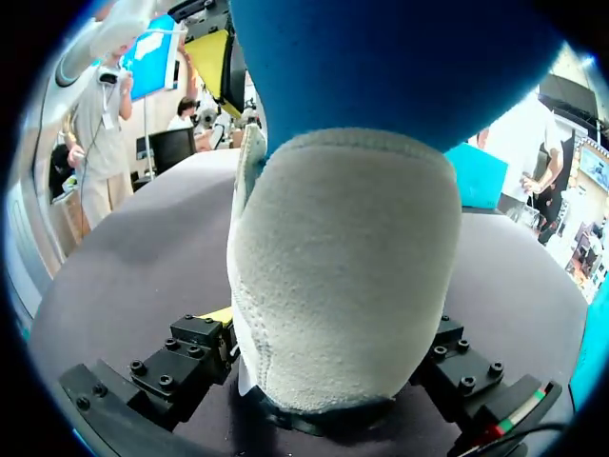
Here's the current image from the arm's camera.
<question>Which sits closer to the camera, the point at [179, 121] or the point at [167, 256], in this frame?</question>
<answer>The point at [167, 256] is nearer.</answer>
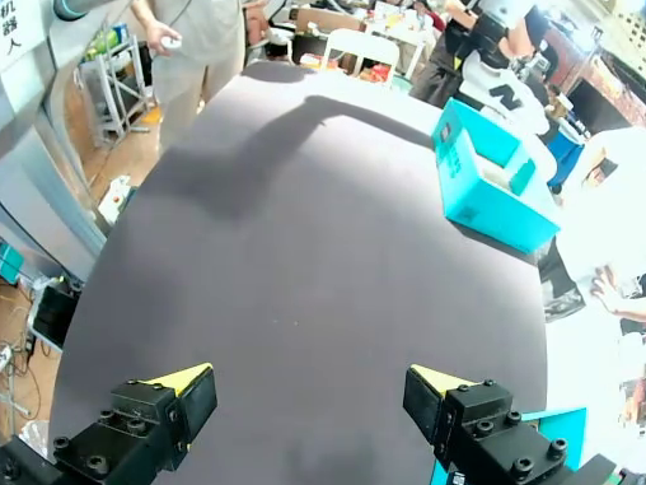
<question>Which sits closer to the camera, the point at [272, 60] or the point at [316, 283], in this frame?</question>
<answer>The point at [316, 283] is nearer.</answer>
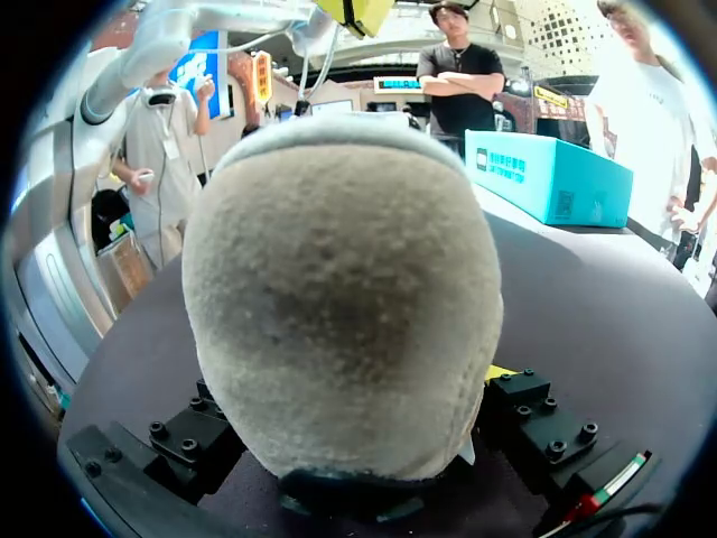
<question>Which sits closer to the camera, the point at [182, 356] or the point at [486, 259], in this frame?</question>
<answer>The point at [486, 259] is nearer.</answer>
